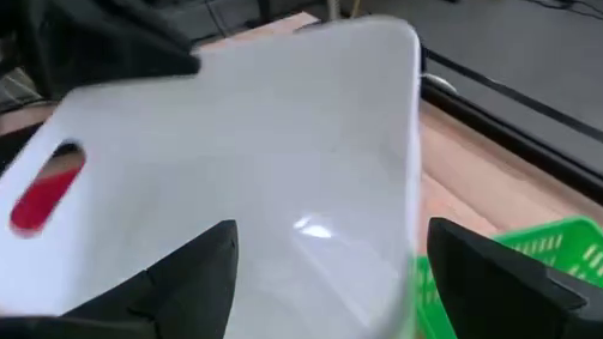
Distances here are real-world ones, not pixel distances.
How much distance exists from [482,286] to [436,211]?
31.6cm

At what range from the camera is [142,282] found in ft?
0.22

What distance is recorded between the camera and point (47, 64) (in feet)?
0.53

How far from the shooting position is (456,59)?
2520 mm

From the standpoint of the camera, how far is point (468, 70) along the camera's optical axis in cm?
240.0

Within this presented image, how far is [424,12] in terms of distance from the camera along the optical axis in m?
3.11

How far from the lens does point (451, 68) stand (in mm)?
2440

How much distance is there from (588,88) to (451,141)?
2.23 metres

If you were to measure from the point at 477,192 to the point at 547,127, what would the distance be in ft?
6.14

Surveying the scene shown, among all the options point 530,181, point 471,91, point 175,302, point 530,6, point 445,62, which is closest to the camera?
point 175,302

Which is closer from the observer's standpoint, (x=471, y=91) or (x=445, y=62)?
(x=471, y=91)

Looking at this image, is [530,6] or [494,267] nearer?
[494,267]

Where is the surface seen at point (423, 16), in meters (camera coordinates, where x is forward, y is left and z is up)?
(3.056, -0.964, 1.209)

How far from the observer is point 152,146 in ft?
0.68

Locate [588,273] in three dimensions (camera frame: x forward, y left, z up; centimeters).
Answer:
(28.8, -21.3, -7.8)

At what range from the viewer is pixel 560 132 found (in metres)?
1.89

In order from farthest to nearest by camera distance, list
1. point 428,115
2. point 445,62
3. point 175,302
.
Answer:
point 445,62 → point 428,115 → point 175,302

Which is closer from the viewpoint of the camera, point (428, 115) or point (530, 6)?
point (428, 115)

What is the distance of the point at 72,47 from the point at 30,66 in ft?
0.08

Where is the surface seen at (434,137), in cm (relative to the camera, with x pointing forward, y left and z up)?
(46.3, -15.8, 3.8)

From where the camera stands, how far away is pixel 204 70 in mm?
198

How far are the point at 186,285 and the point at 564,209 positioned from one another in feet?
1.31

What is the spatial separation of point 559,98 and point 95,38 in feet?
8.01
